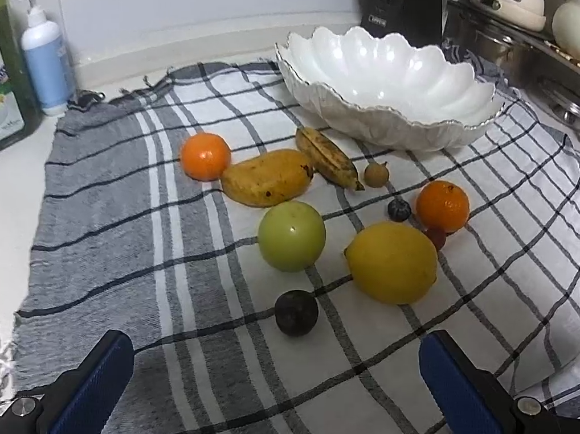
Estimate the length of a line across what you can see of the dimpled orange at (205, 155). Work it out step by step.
Real span ≈ 4.6 cm
Edge pixels: (186, 175), (223, 138)
Span in the image = √((223 − 186)² + (175 − 138)²) = 52 px
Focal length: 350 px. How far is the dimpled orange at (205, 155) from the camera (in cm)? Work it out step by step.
Distance = focal length × real span ÷ span in the image = 350 × 4.6 ÷ 52 = 31.0 cm
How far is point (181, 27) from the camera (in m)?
0.47
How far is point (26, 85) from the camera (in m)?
0.34
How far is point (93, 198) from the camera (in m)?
0.29
